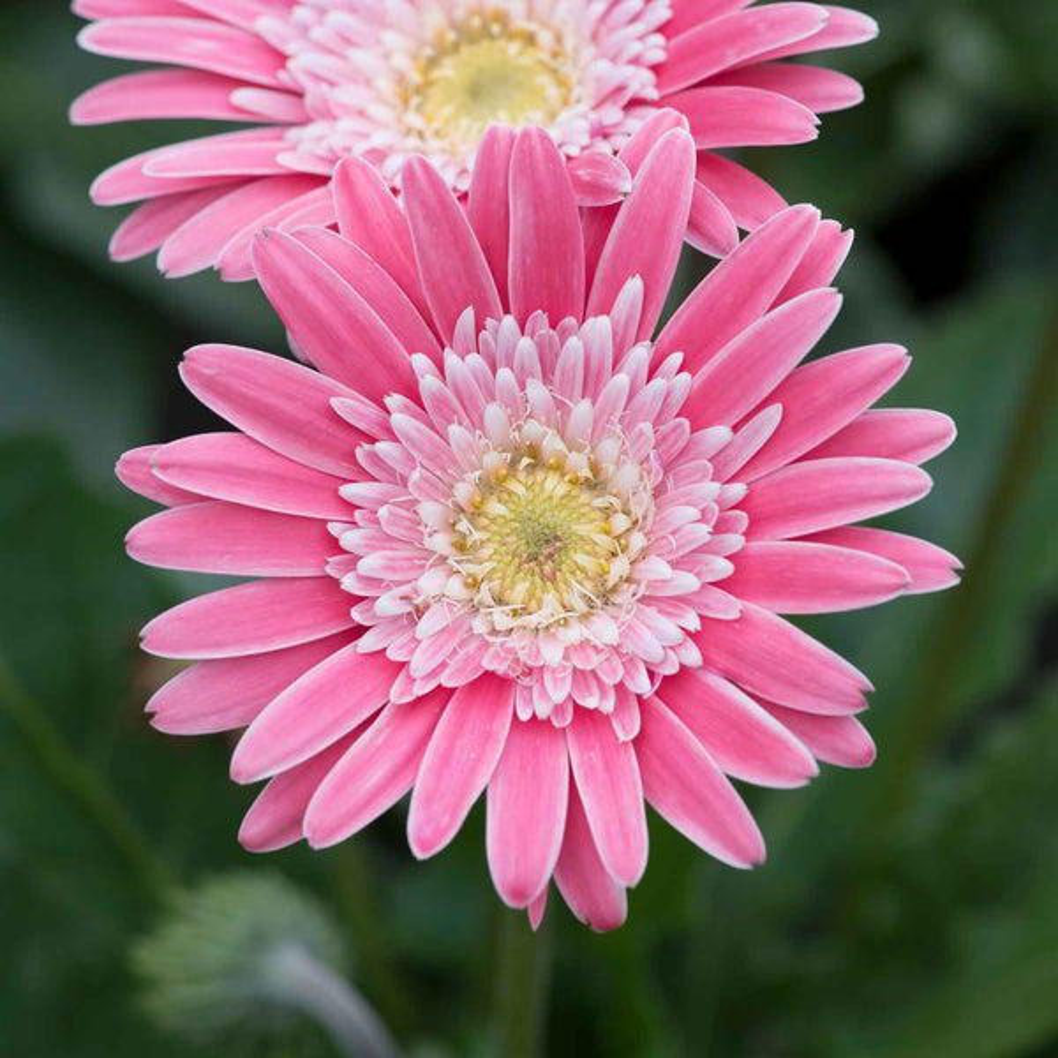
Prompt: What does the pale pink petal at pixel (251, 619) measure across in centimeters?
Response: 0.8 cm

